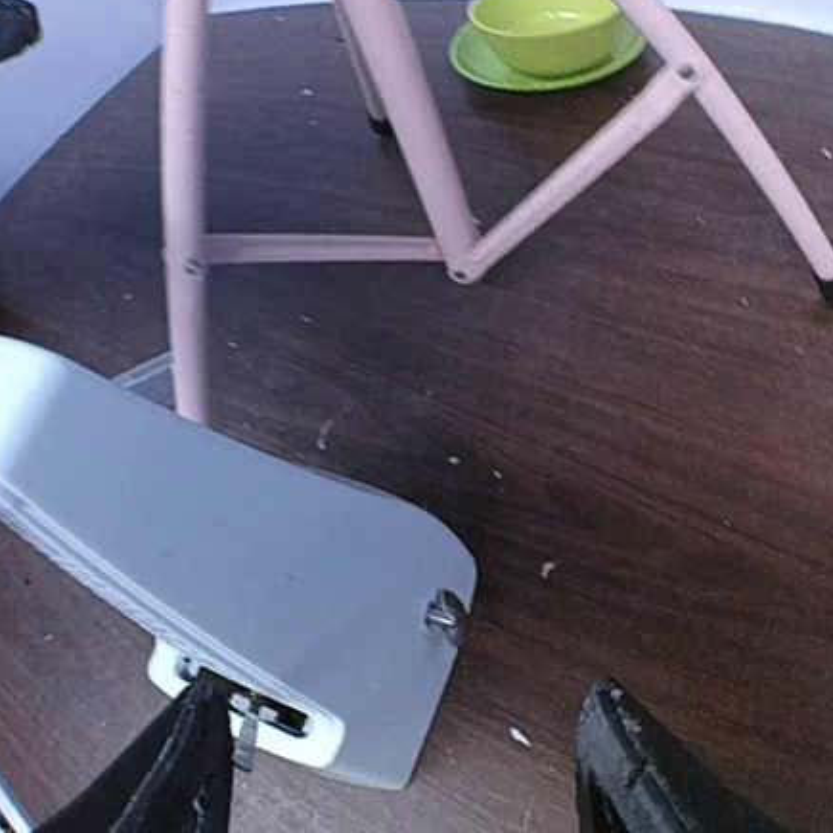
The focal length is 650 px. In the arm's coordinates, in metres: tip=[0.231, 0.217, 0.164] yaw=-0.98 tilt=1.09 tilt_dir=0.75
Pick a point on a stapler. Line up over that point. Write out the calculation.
Stapler: pixel (192, 527)
Where the gripper would land: (527, 756)
Gap right in the image ≈ -0.045 m
Gap up in the image ≈ 0.040 m
Image right, in the arm's axes = (cos(yaw), sin(yaw)) = (cos(-0.98), sin(-0.98)) = (0.557, -0.830)
Image up, in the arm's axes = (-sin(yaw), cos(yaw)) = (0.830, 0.557)
Move = gap right × image right + gap up × image up = -0.045 × (0.557, -0.830) + 0.040 × (0.830, 0.557) = (0.008, 0.060) m
Target = tip + move = (0.231, 0.217) + (0.008, 0.060) = (0.239, 0.277) m
Distance to move = √(0.008² + 0.060²) = 0.061 m
Lined up before moving (within 0.02 m)? 0.061 ≥ 0.02, so no
